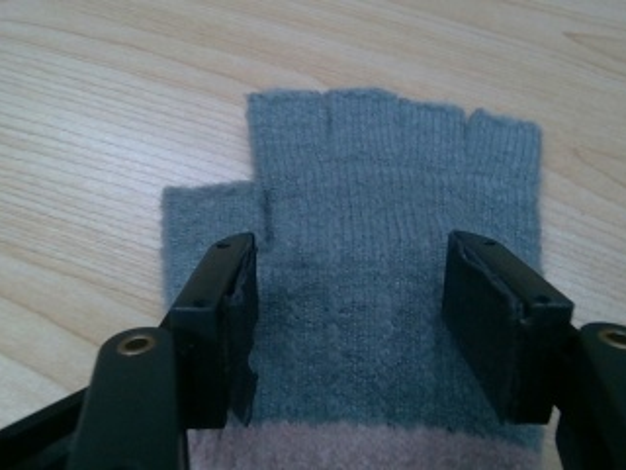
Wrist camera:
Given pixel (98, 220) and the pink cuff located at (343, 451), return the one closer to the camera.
the pink cuff located at (343, 451)

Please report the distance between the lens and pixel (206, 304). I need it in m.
0.069 m

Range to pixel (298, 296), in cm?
10.1 cm

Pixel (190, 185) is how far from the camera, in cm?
13.7 cm

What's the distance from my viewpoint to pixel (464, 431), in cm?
8.9 cm

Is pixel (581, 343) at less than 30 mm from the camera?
no

